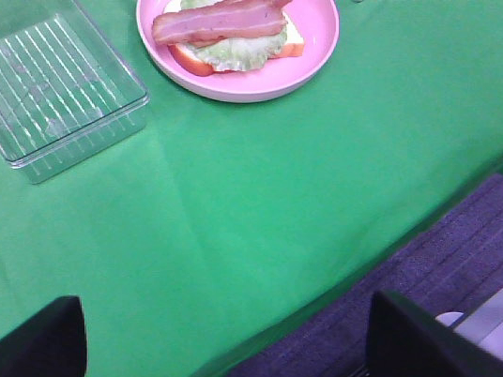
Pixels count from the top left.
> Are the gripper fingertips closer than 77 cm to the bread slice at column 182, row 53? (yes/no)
Yes.
